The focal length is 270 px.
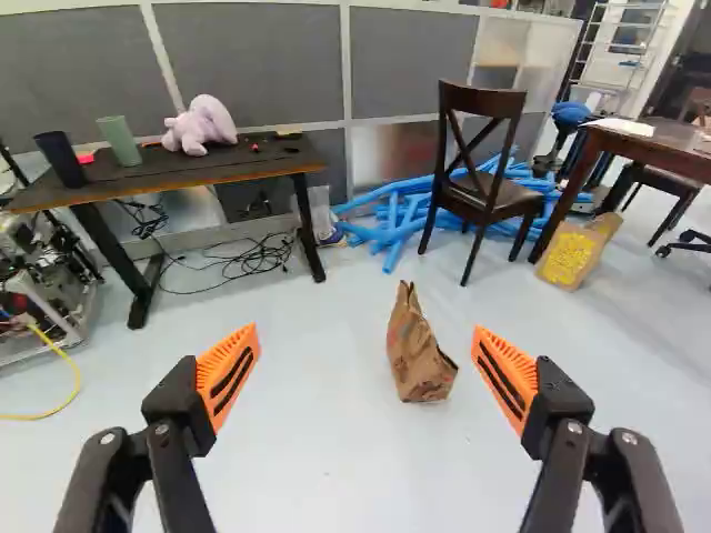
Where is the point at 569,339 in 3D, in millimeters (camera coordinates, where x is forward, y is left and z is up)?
(1224, -953, -293)

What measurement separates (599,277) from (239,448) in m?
2.042

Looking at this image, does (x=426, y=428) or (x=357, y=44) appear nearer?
(x=426, y=428)

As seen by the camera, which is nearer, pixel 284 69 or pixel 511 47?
pixel 284 69

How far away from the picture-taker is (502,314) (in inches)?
52.52

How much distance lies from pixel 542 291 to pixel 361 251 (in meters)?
1.080

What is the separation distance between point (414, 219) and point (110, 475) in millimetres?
1870

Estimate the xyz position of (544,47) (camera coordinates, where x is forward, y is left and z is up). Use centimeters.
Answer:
(184.5, -129.4, 165.0)

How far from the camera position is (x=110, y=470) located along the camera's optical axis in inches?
3.57

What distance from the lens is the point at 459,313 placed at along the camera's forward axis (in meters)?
1.342

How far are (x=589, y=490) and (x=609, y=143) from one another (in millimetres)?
1348

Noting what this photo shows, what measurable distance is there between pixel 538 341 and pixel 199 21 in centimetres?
208.4

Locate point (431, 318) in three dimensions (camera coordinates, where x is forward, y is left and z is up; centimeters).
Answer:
(131.5, -32.9, -20.6)

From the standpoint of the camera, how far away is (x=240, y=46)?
1.224m

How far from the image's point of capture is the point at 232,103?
53.45 inches

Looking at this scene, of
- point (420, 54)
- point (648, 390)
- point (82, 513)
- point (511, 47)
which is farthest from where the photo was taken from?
point (511, 47)

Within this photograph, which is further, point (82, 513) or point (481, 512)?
point (481, 512)

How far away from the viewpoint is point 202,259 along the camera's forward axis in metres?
1.678

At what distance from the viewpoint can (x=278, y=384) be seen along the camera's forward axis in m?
1.051

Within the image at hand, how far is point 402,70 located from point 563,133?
1.808 m

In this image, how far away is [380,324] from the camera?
1285 millimetres

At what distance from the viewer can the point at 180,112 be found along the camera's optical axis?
4.265 feet

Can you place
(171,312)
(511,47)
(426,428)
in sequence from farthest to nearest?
(511,47) → (171,312) → (426,428)
